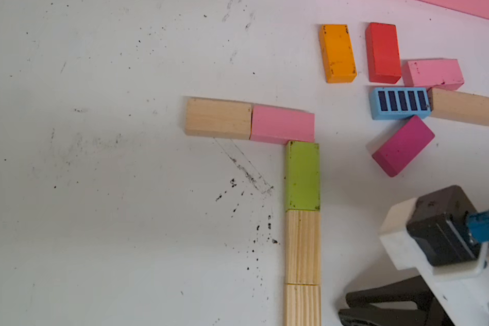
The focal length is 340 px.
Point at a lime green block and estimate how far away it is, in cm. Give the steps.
Location: (302, 152)
Edge pixels: (303, 142), (303, 209)
Size in the image = 209 - 142 = 67 px
True size ≈ 5.8 cm
Distance from the camera = focal length · true size / size in the image = 340 · 5.8 / 67 = 29.4 cm
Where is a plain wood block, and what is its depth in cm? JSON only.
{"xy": [302, 296], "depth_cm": 28.2}
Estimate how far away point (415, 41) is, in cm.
38.4
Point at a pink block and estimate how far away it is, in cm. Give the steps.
Location: (402, 148)
Edge pixels: (381, 167), (425, 125)
Size in the image = √((425 - 381)² + (167 - 125)²) = 61 px
True size ≈ 6.2 cm
Distance from the camera = focal length · true size / size in the image = 340 · 6.2 / 61 = 34.6 cm
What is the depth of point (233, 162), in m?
0.32
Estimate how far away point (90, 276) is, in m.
0.28
